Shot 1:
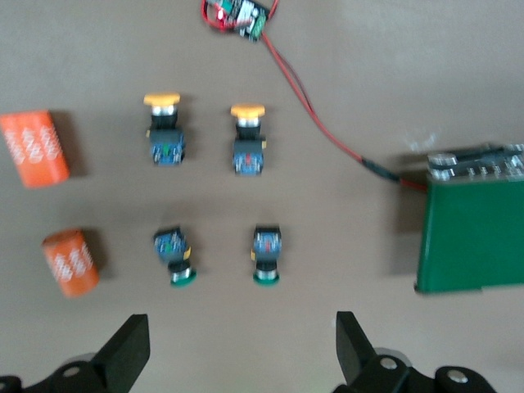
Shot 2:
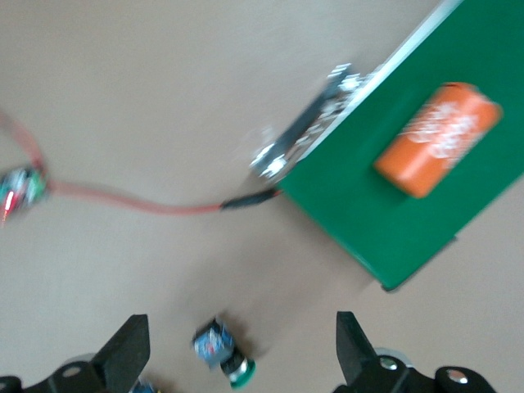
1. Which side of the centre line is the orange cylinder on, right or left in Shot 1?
left
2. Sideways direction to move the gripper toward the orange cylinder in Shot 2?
right
